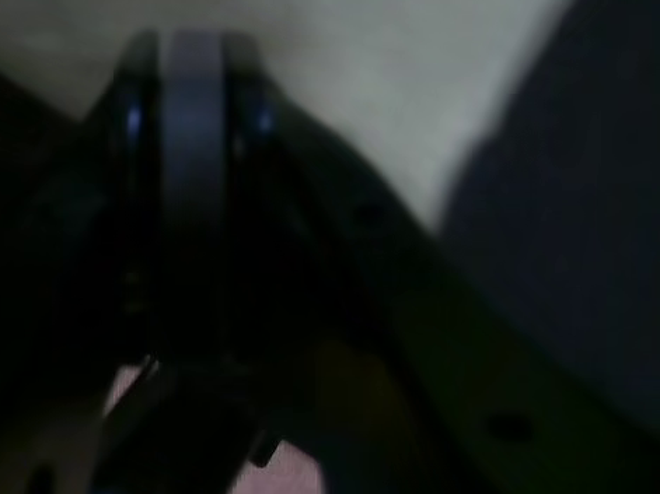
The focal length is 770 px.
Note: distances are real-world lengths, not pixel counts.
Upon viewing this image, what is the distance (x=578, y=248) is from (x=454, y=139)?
4.1 cm

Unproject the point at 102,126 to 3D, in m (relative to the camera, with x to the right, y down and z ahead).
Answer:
(-0.027, -0.014, 0.088)

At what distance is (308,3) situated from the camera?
20.1 centimetres

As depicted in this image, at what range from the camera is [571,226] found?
0.21m

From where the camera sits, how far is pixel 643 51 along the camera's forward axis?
0.638 ft

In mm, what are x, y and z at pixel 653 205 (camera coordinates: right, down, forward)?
(78, -11, 204)

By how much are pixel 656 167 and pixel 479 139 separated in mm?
41

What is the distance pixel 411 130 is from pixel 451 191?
0.02 m

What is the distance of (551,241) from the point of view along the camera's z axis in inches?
8.27

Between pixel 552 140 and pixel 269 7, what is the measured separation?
0.08m

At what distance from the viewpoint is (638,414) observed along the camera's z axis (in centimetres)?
21.9

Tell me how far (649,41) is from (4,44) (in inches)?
6.81

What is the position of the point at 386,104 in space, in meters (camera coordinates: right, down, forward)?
(0.014, -0.038, 0.205)

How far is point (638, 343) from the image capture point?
8.42 inches

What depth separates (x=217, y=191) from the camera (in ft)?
0.30

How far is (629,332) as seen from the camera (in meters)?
0.21

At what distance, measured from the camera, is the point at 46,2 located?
0.21 m

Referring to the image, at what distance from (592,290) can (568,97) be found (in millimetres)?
50
